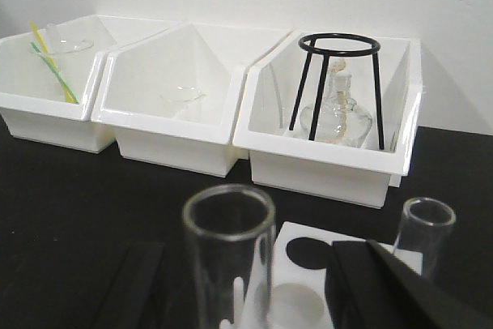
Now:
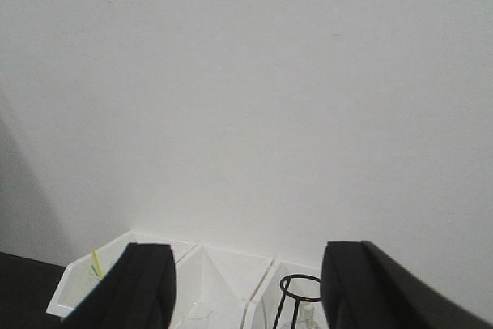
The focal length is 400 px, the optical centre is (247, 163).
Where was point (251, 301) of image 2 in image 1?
[254, 65]
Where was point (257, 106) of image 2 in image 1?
out of view
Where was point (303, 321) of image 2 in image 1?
[335, 95]
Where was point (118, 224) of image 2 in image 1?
[78, 7]
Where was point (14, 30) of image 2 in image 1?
out of view
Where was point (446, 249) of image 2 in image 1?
out of view
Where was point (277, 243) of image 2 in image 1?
[296, 5]
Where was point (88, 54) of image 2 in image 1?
out of view
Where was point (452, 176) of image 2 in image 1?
out of view
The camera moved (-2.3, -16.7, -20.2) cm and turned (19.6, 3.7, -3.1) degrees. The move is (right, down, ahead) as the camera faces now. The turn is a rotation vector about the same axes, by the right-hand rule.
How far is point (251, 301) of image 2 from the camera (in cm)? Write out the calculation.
Same point in image 1: (254, 65)
Lens distortion: small
Corrected for the turn = (254, 65) rotated by (-19.6, -3.7, 3.1) degrees = (230, 204)
Parallax in y = 204 - 301 = -97 px
Pixels from centre = 204 - 163 = 41 px
Depth = (focal length × move down - pixels from centre × move ahead) / parallax = (400 × (-16.7) - 41 × (-20.2)) / (-97) = (-6680 - (-828.2)) / (-97) = -5851.8 / (-97) = 60.3 cm
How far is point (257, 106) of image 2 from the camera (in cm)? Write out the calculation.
Same point in image 1: out of view, so can't triangulate
Estimated depth ≈ 73.9 cm
